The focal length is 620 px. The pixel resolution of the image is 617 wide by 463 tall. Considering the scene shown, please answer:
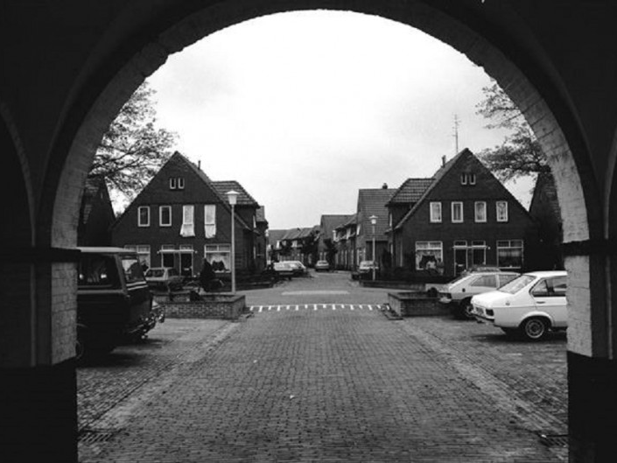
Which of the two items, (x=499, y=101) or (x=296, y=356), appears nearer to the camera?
(x=296, y=356)

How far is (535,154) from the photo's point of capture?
2965cm

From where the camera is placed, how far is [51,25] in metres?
5.30

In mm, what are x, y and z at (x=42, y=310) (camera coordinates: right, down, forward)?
(-2424, 718, 5680)

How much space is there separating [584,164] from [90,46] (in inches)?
179

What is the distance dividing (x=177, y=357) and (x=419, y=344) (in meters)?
5.42

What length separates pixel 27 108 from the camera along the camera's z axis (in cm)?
545

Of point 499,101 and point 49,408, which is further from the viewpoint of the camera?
point 499,101

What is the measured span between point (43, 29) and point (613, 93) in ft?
16.3

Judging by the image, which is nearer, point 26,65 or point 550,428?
point 26,65

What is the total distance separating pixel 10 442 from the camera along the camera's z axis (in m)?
5.61

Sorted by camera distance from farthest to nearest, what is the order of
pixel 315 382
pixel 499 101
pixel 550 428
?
pixel 499 101 > pixel 315 382 > pixel 550 428

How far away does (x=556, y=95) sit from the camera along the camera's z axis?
5801 mm

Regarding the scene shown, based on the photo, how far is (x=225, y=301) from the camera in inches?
814

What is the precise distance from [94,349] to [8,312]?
634cm

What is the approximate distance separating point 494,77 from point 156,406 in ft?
19.6

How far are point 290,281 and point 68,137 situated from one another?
43919 mm

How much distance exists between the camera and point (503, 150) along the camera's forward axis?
3033 cm

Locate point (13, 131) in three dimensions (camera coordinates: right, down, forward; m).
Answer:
(-2.52, -0.85, 5.33)

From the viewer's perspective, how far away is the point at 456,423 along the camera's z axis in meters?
7.38

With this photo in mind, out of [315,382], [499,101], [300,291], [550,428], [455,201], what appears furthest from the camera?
[455,201]

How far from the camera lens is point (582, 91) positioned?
218 inches

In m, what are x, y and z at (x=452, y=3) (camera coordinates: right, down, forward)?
(1.33, -2.11, 5.77)
